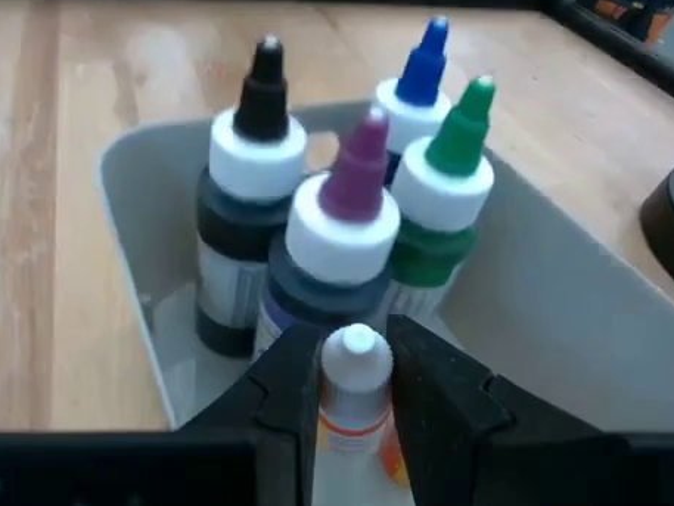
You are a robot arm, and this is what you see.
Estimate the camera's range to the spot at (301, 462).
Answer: 0.068 meters
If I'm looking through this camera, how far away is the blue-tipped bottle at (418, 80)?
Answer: 0.156 meters
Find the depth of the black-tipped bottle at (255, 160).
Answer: 0.132 meters
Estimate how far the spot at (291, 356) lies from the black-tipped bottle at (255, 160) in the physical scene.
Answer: 0.068 meters
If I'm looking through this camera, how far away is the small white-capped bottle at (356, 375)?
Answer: 0.092 meters
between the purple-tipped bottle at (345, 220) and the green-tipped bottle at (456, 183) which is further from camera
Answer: the green-tipped bottle
